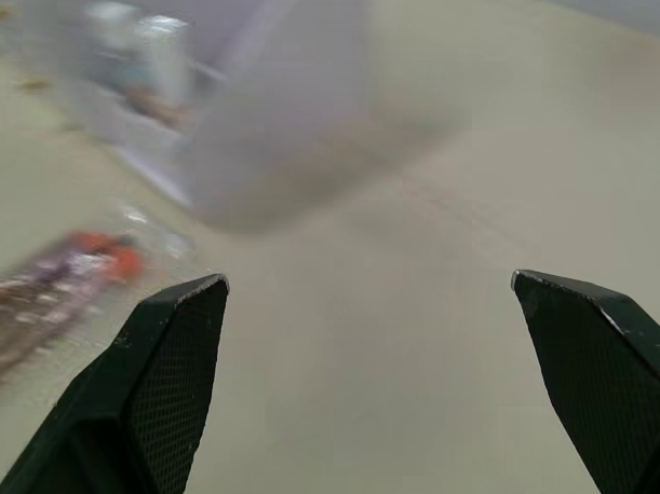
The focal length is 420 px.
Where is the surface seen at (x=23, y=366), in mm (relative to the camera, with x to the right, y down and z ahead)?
(-166, 65, 227)

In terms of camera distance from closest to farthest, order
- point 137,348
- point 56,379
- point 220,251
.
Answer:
point 137,348 < point 56,379 < point 220,251

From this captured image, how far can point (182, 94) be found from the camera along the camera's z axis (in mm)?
250

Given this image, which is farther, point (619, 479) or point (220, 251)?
point (220, 251)

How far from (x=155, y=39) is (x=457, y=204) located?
0.22m

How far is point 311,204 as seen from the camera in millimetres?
308

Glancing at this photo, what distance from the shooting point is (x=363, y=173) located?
0.33 m

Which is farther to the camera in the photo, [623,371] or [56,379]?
[56,379]

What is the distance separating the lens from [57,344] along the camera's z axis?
23.5cm

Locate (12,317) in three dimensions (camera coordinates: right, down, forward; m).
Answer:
(-0.184, 0.041, 0.242)

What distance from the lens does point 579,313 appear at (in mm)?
75

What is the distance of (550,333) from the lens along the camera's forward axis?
86mm

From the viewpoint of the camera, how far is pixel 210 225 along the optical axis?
29.3 cm

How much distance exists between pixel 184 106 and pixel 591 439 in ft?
0.84

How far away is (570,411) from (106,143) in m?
0.35

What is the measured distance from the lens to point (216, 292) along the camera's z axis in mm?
96

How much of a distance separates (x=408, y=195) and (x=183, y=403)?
0.865 ft

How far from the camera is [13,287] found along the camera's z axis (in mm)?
256

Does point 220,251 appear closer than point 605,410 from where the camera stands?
No

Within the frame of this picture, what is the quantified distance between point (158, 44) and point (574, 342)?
0.814 ft

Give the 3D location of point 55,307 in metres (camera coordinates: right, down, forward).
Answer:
(-0.162, 0.036, 0.248)

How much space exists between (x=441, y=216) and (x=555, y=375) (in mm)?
223

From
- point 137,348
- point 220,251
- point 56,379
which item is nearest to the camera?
point 137,348
